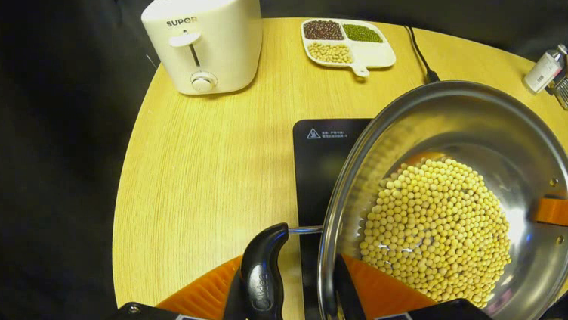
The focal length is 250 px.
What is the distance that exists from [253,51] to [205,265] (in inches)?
12.45

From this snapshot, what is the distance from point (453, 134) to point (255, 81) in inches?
10.90

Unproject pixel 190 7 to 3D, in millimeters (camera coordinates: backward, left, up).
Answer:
(-189, 98, 176)

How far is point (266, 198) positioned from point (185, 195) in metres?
0.097

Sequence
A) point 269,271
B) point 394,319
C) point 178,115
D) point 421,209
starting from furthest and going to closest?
1. point 178,115
2. point 421,209
3. point 269,271
4. point 394,319

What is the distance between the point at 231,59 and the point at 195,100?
0.101 metres

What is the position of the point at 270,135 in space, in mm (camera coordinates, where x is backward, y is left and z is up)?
(-303, 17, 36)

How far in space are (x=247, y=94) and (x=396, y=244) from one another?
0.286 meters

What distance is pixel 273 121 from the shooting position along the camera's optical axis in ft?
1.026

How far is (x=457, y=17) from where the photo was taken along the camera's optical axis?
337 mm

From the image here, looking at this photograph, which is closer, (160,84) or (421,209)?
(421,209)

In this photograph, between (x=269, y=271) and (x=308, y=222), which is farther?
(x=308, y=222)

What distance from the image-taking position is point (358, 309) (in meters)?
0.078

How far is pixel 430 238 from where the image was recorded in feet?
0.553

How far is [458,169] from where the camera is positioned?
193 mm

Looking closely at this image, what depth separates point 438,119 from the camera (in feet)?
0.544

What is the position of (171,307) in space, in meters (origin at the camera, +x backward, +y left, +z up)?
(-0.077, 0.049, -0.072)

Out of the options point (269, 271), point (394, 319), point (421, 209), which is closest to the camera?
point (394, 319)

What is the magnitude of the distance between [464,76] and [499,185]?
11.76 inches

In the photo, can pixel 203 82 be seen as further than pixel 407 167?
Yes

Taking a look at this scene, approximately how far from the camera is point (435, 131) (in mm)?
176

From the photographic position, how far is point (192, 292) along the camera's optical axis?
0.302ft

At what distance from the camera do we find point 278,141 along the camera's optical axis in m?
0.300
